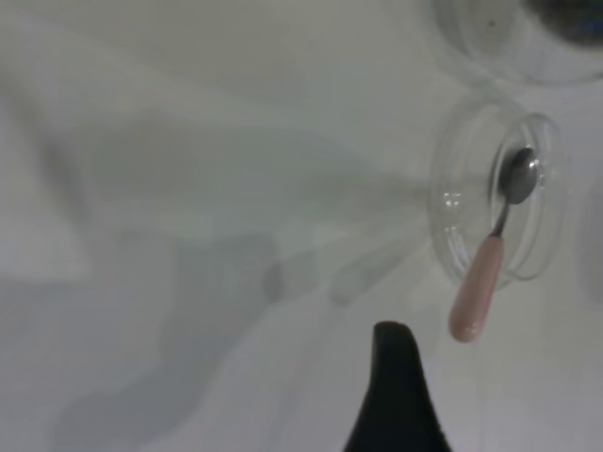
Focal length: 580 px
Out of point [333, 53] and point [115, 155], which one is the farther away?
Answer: point [333, 53]
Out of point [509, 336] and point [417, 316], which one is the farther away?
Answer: point [509, 336]
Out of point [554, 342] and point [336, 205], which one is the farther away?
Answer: point [554, 342]
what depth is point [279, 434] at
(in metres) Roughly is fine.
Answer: 0.20m
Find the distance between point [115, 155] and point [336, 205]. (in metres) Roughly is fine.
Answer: 0.09m
